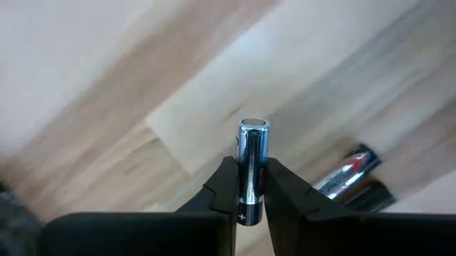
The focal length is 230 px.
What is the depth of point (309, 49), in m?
0.117
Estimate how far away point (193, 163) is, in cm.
13.6
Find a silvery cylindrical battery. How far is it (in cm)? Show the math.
Location: (251, 169)
Opposite edges: (238, 171), (264, 173)
Span in pixels = √((264 - 238)² + (173 - 171)²) = 26 px
Physical span ≈ 1.0 cm
Depth = focal length × physical span / span in pixels = 230 × 1.0 / 26 = 8.8 cm
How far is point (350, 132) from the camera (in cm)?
12.4
